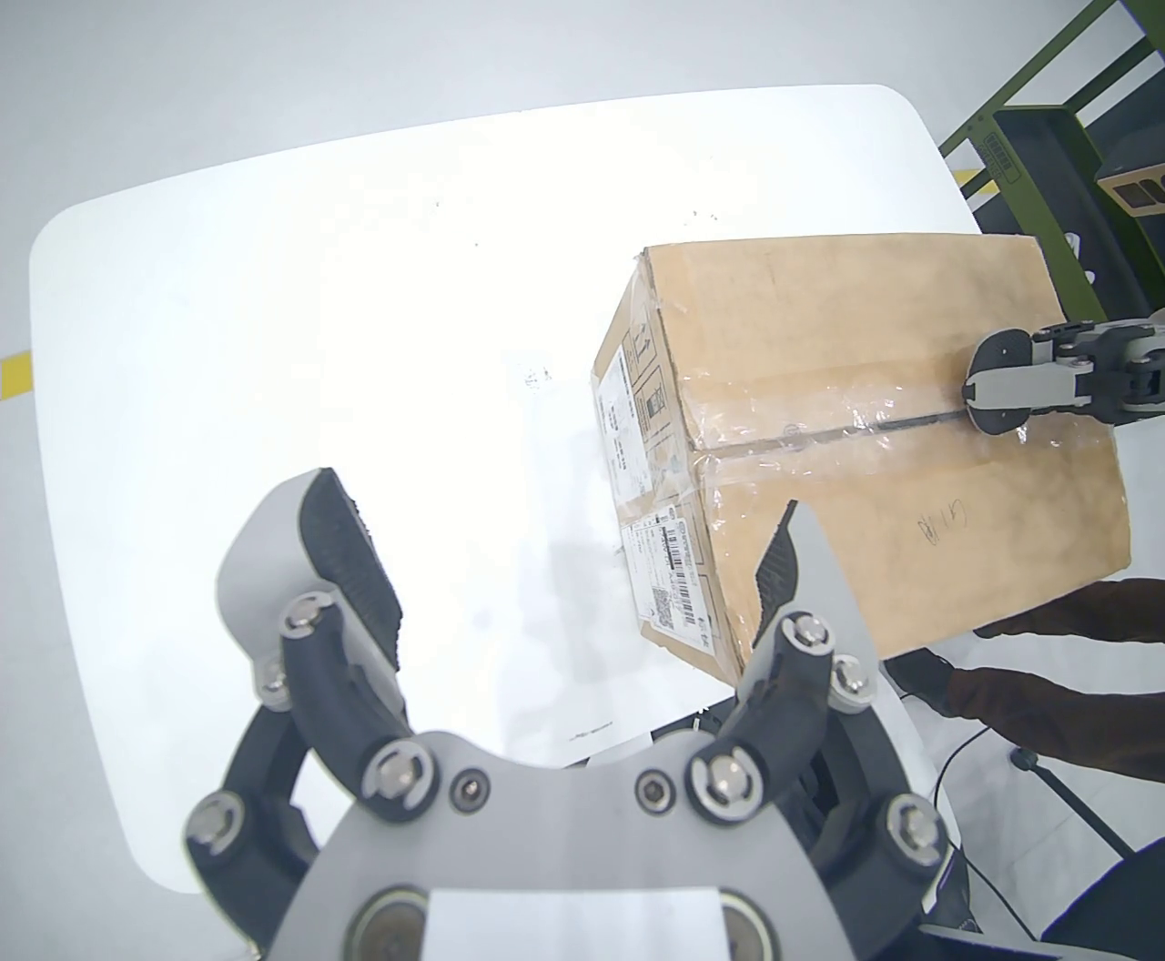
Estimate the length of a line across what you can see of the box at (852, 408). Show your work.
Physical size ≈ 24.4 cm
Edge pixels: (824, 236), (894, 654)
Apparent size = √((894 - 824)² + (654 - 236)²) = 424 px
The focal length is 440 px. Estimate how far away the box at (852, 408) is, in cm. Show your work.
Distance = focal length × physical size / apparent size = 440 × 24.4 / 424 = 25.3 cm
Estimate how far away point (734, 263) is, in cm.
24.4
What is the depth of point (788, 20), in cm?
136.9
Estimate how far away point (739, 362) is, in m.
0.23
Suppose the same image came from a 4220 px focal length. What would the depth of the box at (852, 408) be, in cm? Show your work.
Distance = focal length × physical size / apparent size = 4220 × 24.4 / 424 = 242.8 cm
